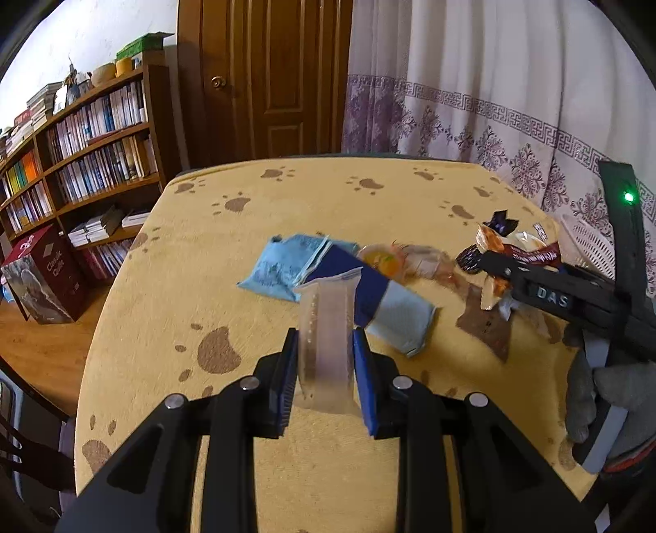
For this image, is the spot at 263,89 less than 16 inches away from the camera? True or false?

false

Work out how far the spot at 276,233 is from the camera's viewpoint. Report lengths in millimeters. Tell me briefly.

The spot at 276,233 is at a depth of 306 millimeters.

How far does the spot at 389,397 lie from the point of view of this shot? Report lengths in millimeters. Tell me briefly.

In this image, the depth of the spot at 389,397 is roughly 71 millimeters.

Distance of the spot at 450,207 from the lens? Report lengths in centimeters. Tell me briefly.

From where the picture was taken, the spot at 450,207 is about 38.1 centimeters away.

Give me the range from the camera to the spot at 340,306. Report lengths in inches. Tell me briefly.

The estimated depth of the spot at 340,306 from the camera is 4.6 inches.

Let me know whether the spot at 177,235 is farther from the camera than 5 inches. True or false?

true

